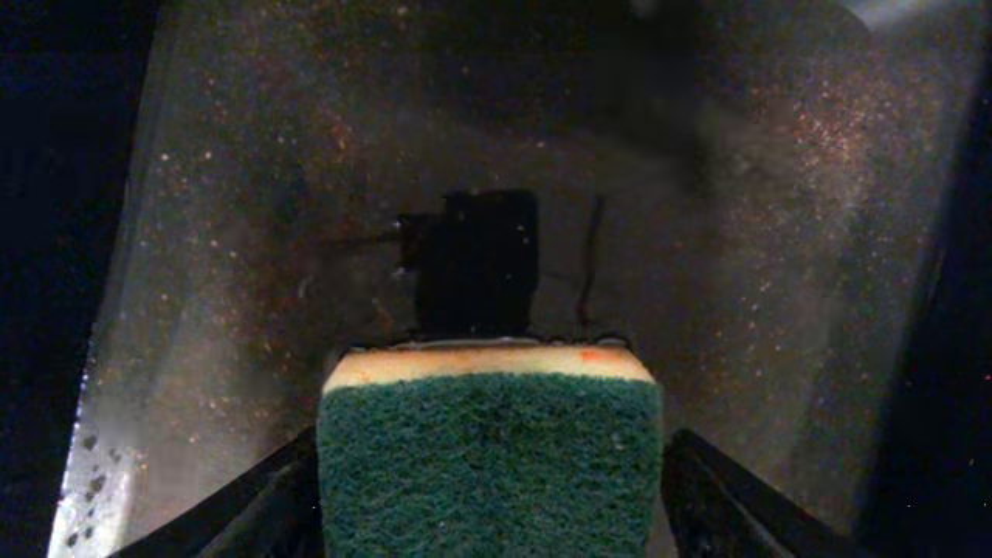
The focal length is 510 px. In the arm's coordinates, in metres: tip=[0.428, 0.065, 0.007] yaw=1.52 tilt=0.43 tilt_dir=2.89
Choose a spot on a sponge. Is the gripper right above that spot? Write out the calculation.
Sponge: pixel (490, 444)
Going straight down, the gripper lands at: (495, 457)
Error right in the image ≈ -0.002 m
Error up in the image ≈ 0.009 m
Image right, in the arm's axes = (cos(yaw), sin(yaw)) = (cos(1.52), sin(1.52)) = (0.051, 0.999)
Image up, in the arm's axes = (-sin(yaw), cos(yaw)) = (-0.999, 0.051)
Move = error right · image right + error up · image up = -0.002 · (0.051, 0.999) + 0.009 · (-0.999, 0.051) = (-0.009, -0.002) m
New position = tip + move = (0.428, 0.065) + (-0.009, -0.002) = (0.419, 0.063) m
Distance to move = √((-0.009)² + (-0.002)²) = 0.009 m
Lined up (within 0.02 m)? 0.009 < 0.02, so yes
